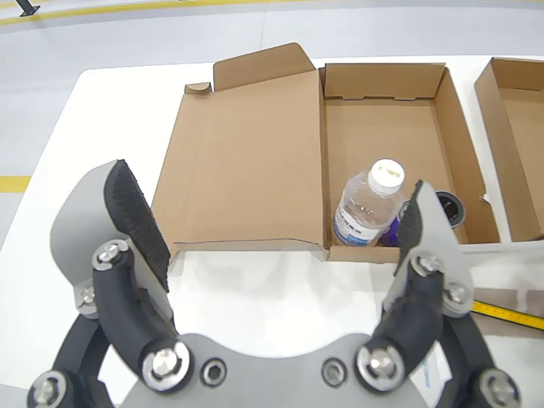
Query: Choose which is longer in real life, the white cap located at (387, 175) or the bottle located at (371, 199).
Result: The bottle
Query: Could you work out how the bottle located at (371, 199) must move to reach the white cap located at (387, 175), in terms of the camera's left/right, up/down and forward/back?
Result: Right: 0.7 centimetres / up: 2.4 centimetres / back: 2.5 centimetres
